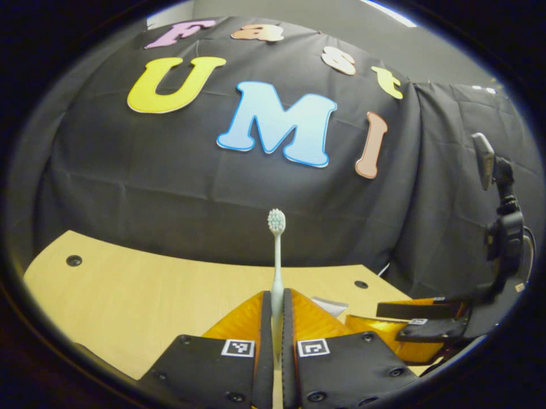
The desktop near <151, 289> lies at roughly 331mm from the camera.
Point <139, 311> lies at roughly 244mm from the camera.
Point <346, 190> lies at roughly 785mm from the camera.
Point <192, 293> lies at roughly 383mm from the camera.
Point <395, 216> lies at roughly 887mm from the camera.
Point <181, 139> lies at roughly 536mm from the camera.
